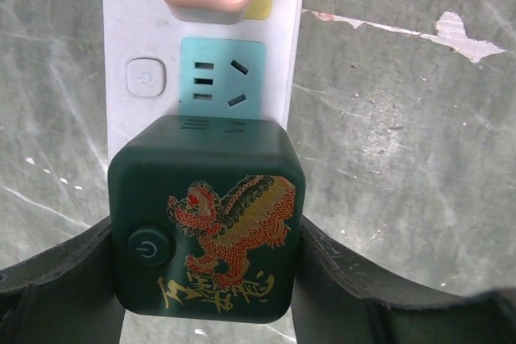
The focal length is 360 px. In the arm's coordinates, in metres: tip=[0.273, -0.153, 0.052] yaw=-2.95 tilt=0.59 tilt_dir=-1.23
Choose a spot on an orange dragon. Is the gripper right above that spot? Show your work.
Orange dragon: at (235, 223)
Where the gripper would land: (211, 212)
Gap right in the picture ≈ 0.014 m
Gap up in the picture ≈ 0.018 m (measured in the arm's xy plane; from this camera angle, the point appears below the landing spot)
Picture right, in the arm's axes = (cos(yaw), sin(yaw)) = (cos(-2.95), sin(-2.95)) = (-0.982, -0.190)
Picture up, in the arm's axes = (-sin(yaw), cos(yaw)) = (0.190, -0.982)
Move = gap right × picture right + gap up × picture up = 0.014 × (-0.982, -0.190) + 0.018 × (0.190, -0.982) = (-0.010, -0.020) m
Goal = tip + move = (0.273, -0.153) + (-0.010, -0.020) = (0.263, -0.173) m
Length of the move = √((-0.010)² + (-0.020)²) = 0.022 m
Lined up (within 0.02 m)? 0.022 ≥ 0.02, so no
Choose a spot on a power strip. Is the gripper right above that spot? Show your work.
Power strip: at (173, 68)
Where the gripper would land: (211, 212)
Gap right in the picture ≈ -0.017 m
Gap up in the picture ≈ 0.056 m
Picture right, in the arm's axes = (cos(yaw), sin(yaw)) = (cos(-2.95), sin(-2.95)) = (-0.982, -0.190)
Picture up, in the arm's axes = (-sin(yaw), cos(yaw)) = (0.190, -0.982)
Move = gap right × picture right + gap up × picture up = -0.017 × (-0.982, -0.190) + 0.056 × (0.190, -0.982) = (0.027, -0.052) m
Goal = tip + move = (0.273, -0.153) + (0.027, -0.052) = (0.300, -0.205) m
Length of the move = √(0.027² + (-0.052)²) = 0.059 m
Lined up (within 0.02 m)? 0.059 ≥ 0.02, so no
